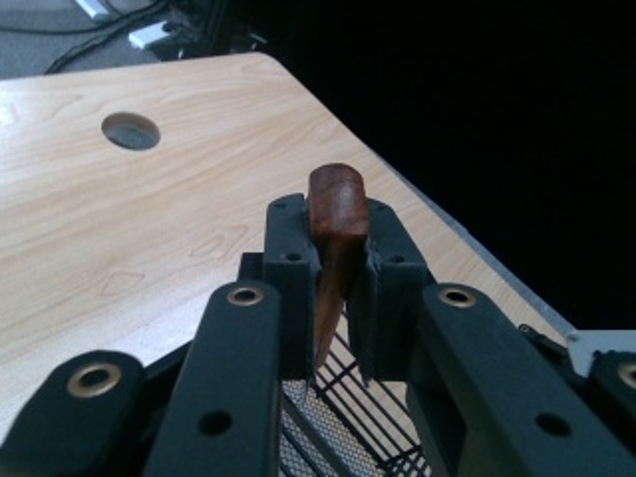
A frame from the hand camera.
how far away is the point at <404, 414> from the camera in this shot
(Unit: centimetres) Round it. Leave out the unit.
33
Estimate how far from the lens the point at <134, 330> is. (Unit: centimetres) Round it. Leave out the unit.
27
Say the depth of the point at <328, 120>. (Unit: centimetres) Round it. Leave out the unit.
53
the depth at the point at <48, 72>? (Unit: centimetres) Round it. Leave out the unit.
128
How far away does the point at <289, 255> sit from the point where this was shot? (Unit: centimetres) Round it. Leave out the unit.
9
